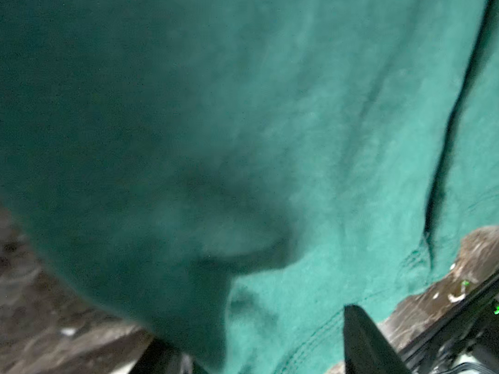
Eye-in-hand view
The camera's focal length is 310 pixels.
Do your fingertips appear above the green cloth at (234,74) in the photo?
No.
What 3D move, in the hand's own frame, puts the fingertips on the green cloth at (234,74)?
0.6 cm to the left / 7.1 cm up / 0.2 cm forward.
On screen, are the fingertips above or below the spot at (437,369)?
Above.
